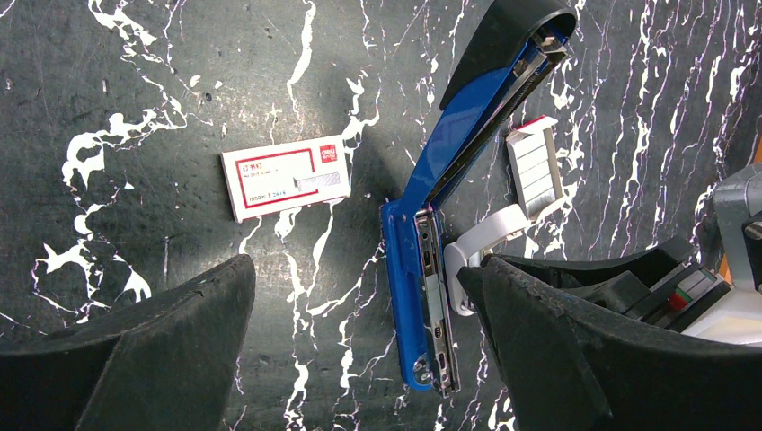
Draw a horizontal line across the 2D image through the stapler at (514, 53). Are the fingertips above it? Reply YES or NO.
NO.

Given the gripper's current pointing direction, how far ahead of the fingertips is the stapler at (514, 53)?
Around 2 in.

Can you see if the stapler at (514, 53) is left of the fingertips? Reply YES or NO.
NO.

